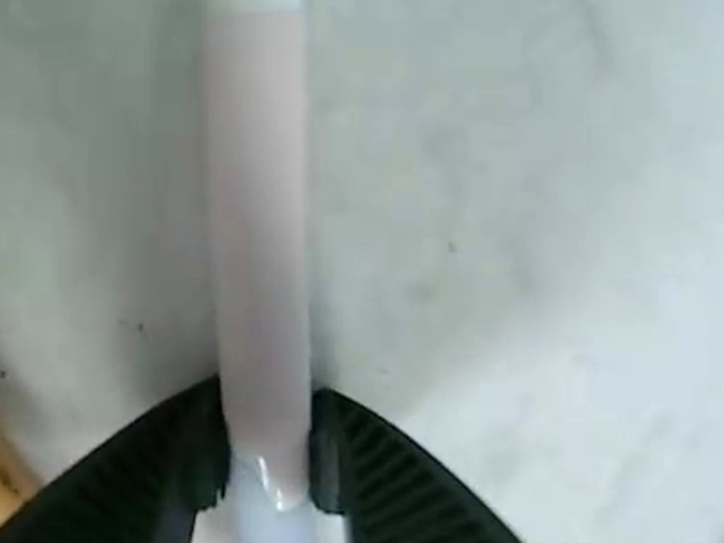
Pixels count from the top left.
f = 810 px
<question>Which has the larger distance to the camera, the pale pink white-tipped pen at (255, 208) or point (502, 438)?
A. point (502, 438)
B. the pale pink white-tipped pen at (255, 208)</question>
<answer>A</answer>
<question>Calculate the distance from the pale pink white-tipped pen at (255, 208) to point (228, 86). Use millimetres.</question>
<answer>19mm</answer>
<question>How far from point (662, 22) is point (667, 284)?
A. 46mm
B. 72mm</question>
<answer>A</answer>
